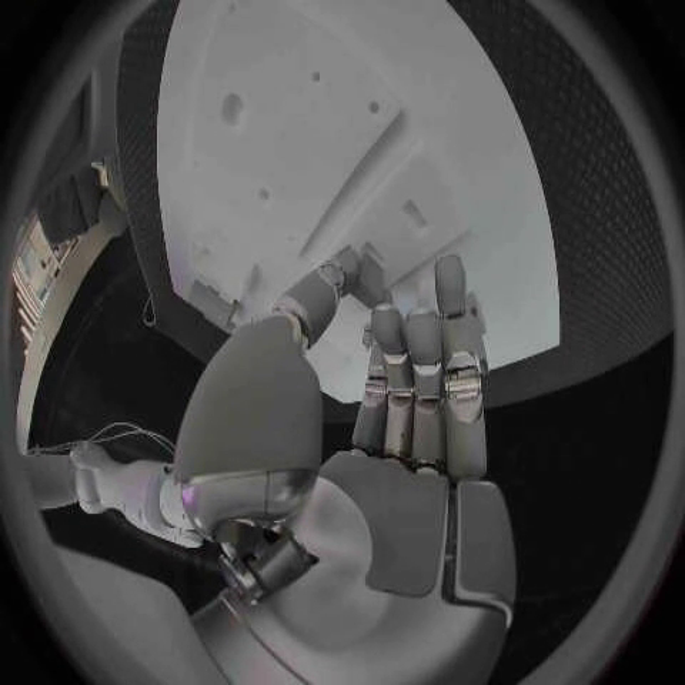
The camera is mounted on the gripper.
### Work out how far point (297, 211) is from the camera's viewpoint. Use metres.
0.118 metres

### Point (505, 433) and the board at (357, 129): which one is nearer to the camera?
the board at (357, 129)

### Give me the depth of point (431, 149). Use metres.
0.079 metres

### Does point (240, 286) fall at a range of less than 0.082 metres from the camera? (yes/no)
no

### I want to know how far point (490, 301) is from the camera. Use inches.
5.4 inches

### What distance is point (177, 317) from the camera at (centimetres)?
33.8 centimetres

